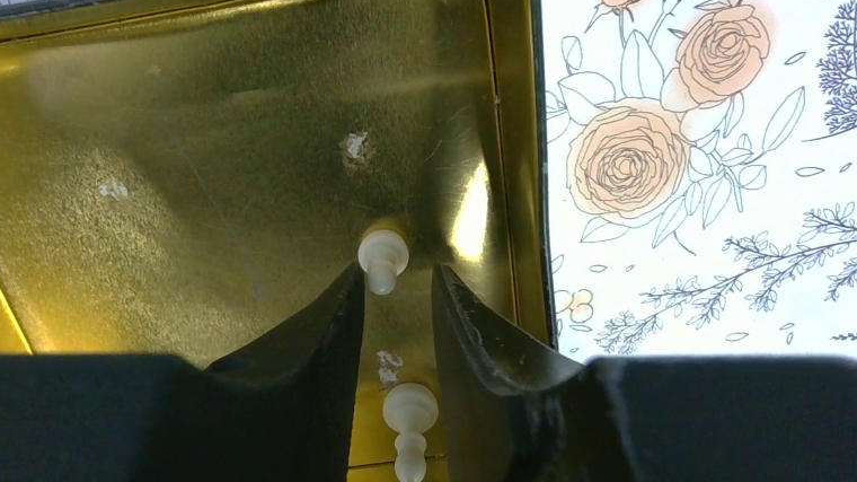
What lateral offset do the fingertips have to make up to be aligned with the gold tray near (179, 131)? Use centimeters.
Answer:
6.5 to the left
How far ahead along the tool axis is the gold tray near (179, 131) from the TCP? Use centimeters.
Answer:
3.0
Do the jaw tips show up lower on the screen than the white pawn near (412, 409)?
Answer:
no
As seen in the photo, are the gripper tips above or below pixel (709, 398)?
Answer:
above
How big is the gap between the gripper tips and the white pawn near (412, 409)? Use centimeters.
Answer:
5.3
